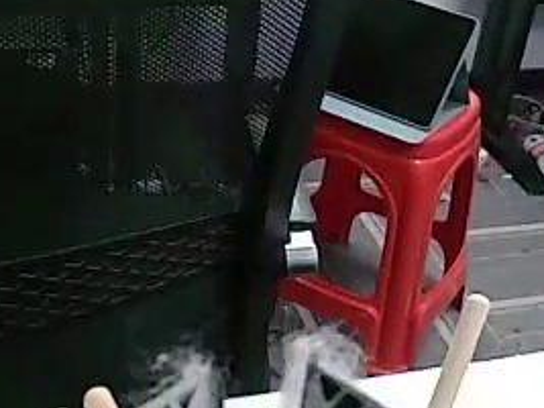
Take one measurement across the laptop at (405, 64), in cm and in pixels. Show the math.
True span ≈ 20.7 cm
Edge pixels: (385, 134), (424, 5)
Span in pixels = √((424 − 385)² + (134 − 5)²) = 135 px
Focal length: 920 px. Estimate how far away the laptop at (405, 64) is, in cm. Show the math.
Distance from the camera = focal length × true span / span in pixels = 920 × 20.7 / 135 = 141.1 cm
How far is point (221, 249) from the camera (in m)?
0.75
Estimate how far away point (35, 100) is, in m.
0.60
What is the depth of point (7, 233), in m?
0.68
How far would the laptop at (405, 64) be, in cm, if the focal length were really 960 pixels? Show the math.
Distance from the camera = focal length × true span / span in pixels = 960 × 20.7 / 135 = 147.2 cm
